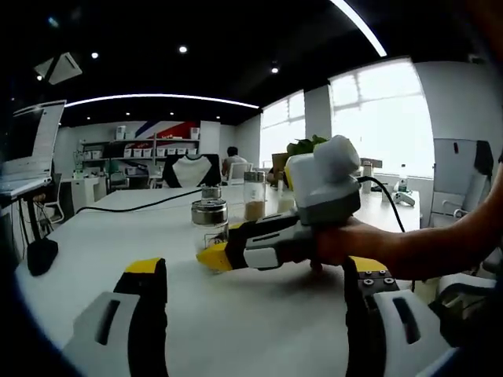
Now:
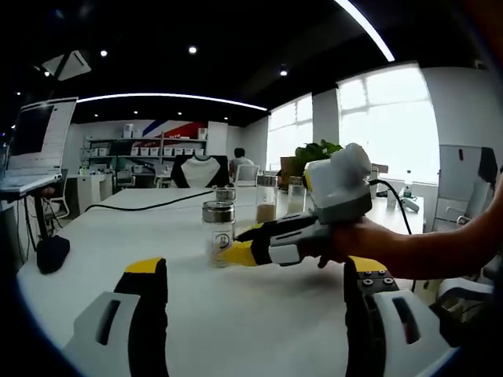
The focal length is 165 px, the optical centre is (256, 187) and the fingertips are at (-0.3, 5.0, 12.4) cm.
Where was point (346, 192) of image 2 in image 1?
[332, 190]
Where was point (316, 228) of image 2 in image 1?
[297, 229]
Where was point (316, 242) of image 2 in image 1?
[297, 244]
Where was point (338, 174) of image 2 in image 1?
[322, 169]
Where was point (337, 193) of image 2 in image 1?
[321, 190]
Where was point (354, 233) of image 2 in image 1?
[341, 233]
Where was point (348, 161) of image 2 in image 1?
[334, 155]
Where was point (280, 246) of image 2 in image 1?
[256, 249]
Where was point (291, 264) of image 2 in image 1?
[271, 268]
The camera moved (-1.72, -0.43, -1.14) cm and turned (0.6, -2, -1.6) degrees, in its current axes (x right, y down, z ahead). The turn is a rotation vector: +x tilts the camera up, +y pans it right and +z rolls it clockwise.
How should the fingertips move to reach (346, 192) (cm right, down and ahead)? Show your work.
In image 1: (332, 190)
Lens distortion: too large to triangulate
Estimated depth ≈ 13.9 cm
Right of the camera ≈ 8.5 cm
Down from the camera ≈ 0.5 cm
From the fingertips = (right, down, depth) - fingertips = (8.5, 0.5, 13.9) - (-0.3, 5.0, 12.4) = (8.8, -4.5, 1.5) cm
Is that point where the fingertips would close? no
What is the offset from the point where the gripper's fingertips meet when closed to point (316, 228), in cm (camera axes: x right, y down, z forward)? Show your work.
In image 1: (297, 229)
Lens distortion: too large to triangulate
Estimated depth ≈ 15.3 cm
Right of the camera ≈ 5.9 cm
Down from the camera ≈ 4.0 cm
From the fingertips = (right, down, depth) - fingertips = (5.9, 4.0, 15.3) - (-0.3, 5.0, 12.4) = (6.2, -1.0, 2.9) cm
Is that point where the fingertips would close? no
